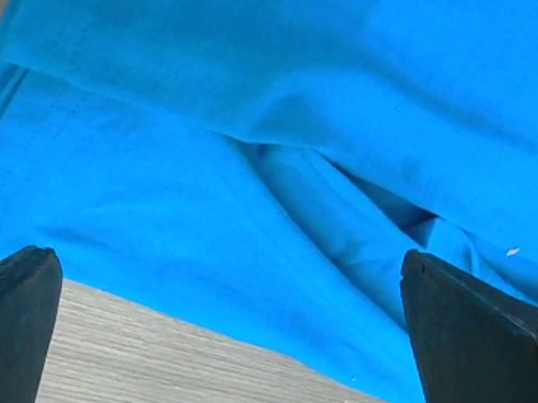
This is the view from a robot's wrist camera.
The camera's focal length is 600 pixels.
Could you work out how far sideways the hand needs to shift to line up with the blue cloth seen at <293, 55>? right 0.021 meters
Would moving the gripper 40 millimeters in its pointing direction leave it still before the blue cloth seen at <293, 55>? yes
